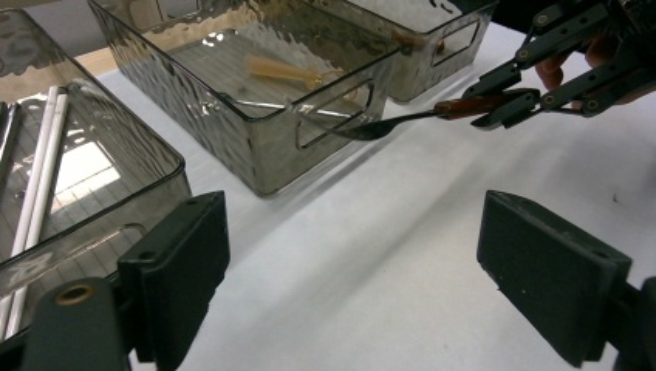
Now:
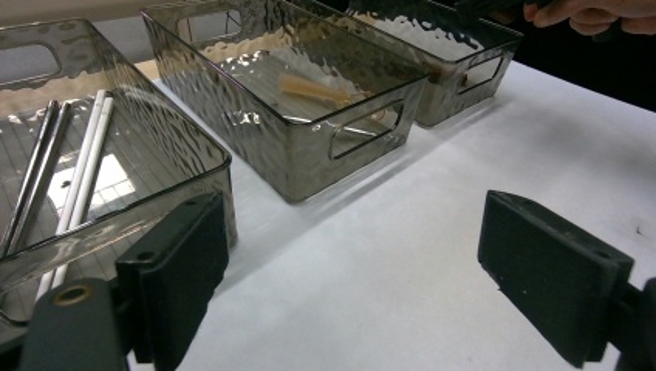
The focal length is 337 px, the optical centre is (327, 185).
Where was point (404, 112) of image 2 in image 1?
[375, 91]
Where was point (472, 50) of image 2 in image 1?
[448, 15]
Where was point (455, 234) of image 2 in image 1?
[432, 216]
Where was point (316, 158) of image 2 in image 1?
[283, 149]
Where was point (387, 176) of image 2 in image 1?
[362, 160]
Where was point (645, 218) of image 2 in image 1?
[623, 185]
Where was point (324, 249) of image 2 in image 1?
[297, 244]
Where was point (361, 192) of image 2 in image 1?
[335, 179]
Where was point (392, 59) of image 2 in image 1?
[360, 34]
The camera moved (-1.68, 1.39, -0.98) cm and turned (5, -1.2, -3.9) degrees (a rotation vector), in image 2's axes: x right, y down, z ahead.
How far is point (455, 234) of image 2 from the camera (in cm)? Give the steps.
Same point in image 1: (432, 216)
Lens distortion: small
Without the rotation = (432, 216) rotated by (-5, 1.2, 3.9) degrees = (438, 254)
Shift in y = 254 - 234 = 20 px
Pixels from centre = 254 - 185 = 69 px
Depth = (focal length · move down - pixels from centre · move ahead) / shift = (337 · 1.39 - 69 · (-0.98)) / 20 = (468.43 - (-67.62)) / 20 = 536.05 / 20 = 26.8 cm
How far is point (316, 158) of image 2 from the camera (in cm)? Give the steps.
Same point in image 1: (283, 149)
Lens distortion: small
Without the rotation = (283, 149) rotated by (-5, 1.2, 3.9) degrees = (292, 176)
Shift in x = 292 - 316 = -24 px
Pixels from centre = 292 - 327 = -35 px
Depth = (focal length · move right - pixels from centre · move ahead) / shift = (337 · (-1.68) - (-35) · (-0.98)) / (-24) = (-566.16 - 34.3) / (-24) = -600.46 / (-24) = 25.0 cm
